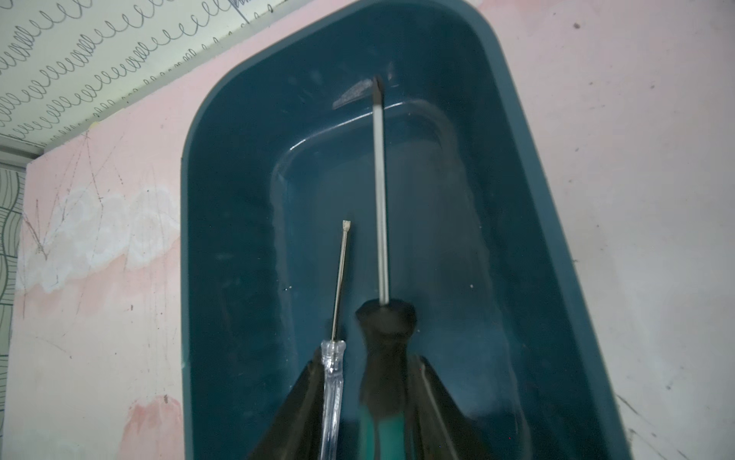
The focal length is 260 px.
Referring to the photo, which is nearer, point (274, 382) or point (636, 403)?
point (636, 403)

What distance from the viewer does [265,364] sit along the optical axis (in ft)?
0.521

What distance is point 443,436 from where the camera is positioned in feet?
0.199

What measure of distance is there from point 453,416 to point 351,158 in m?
0.148

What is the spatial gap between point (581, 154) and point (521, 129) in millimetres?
80

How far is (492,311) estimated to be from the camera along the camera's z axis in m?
0.138

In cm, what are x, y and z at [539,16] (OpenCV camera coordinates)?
(10.7, -11.8, 15.6)

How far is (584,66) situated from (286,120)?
17.9cm

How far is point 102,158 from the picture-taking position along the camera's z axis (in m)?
0.288

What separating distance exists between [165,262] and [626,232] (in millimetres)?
328

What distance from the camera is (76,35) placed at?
247 millimetres

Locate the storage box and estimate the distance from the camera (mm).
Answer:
[222,239], 152 mm

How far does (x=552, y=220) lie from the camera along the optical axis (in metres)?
0.082

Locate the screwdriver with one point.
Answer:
(382, 258)

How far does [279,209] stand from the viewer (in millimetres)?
191

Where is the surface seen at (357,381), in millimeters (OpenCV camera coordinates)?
(-4, 89, 158)

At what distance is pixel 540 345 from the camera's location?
10.4cm

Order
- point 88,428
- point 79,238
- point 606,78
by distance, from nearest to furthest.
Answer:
1. point 606,78
2. point 88,428
3. point 79,238

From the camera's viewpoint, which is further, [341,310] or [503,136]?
[341,310]
